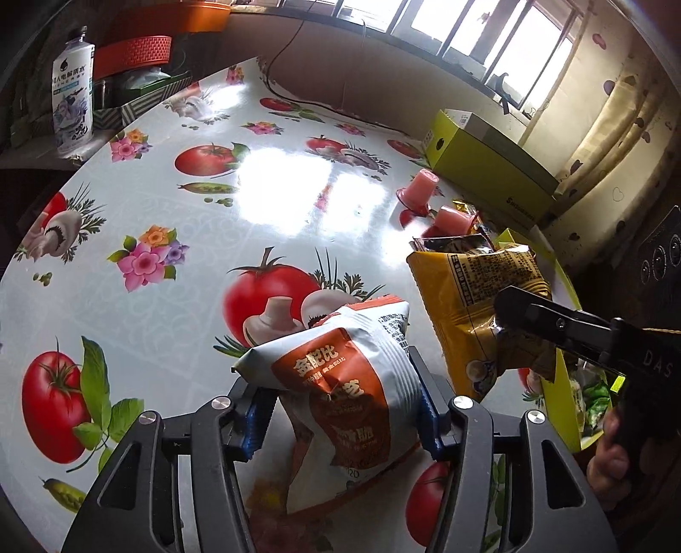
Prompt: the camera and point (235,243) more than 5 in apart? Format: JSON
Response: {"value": true}

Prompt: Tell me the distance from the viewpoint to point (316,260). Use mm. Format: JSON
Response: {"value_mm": 189}

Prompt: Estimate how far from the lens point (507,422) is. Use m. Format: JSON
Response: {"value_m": 0.066}

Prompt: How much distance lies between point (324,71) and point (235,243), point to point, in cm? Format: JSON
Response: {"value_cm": 58.2}

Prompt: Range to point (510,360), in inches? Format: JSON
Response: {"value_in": 4.7}

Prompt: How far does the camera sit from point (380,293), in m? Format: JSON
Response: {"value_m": 0.190}

